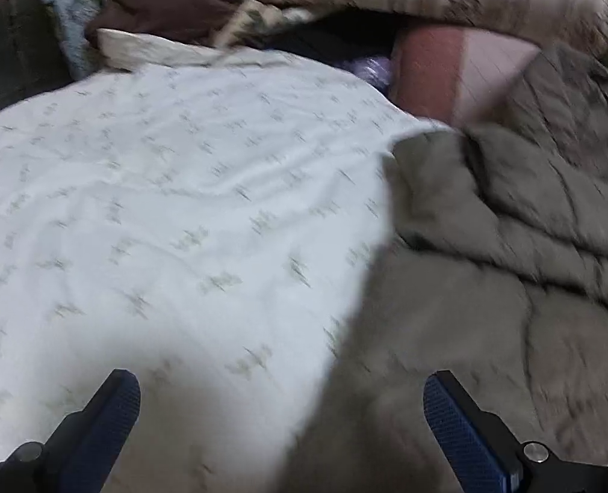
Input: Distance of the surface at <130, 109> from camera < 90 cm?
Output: Yep
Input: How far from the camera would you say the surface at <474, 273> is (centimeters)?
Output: Close to 21.7 cm.
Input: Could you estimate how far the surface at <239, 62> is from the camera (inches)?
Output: Maybe 22.0 in.
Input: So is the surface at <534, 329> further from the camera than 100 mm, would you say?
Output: Yep
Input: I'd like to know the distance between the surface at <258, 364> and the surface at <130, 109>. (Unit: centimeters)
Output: They're about 41.9 cm apart.
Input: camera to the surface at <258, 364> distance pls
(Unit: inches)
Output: 7.3 in.
